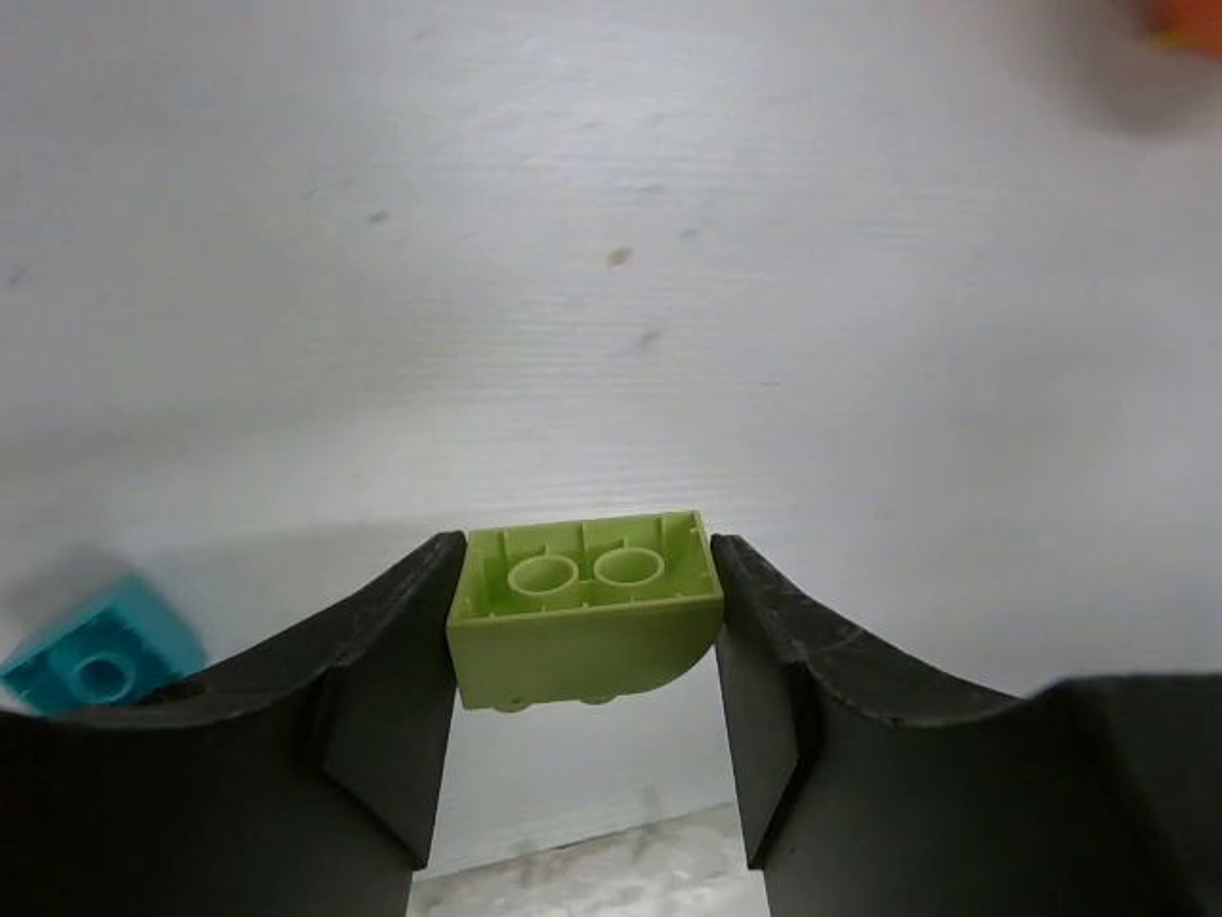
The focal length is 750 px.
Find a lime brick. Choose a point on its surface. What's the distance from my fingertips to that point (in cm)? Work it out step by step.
Where the fingertips would meet: pixel (587, 551), depth: about 14.9 cm
Lime brick: pixel (587, 608), depth: about 12.7 cm
Ahead = object depth - fingertip depth = 12.7 - 14.9 = -2.2 cm
Right of the fingertips: about 0.1 cm
Down from the fingertips: about 0.7 cm
Total distance = sqrt(ahead^2 + right^2 + down^2) = sqrt((-2.2)^2 + 0.1^2 + 0.7^2) = 2.3 cm
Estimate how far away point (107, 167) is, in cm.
17.6
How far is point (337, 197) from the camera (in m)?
0.20
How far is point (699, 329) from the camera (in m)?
0.24
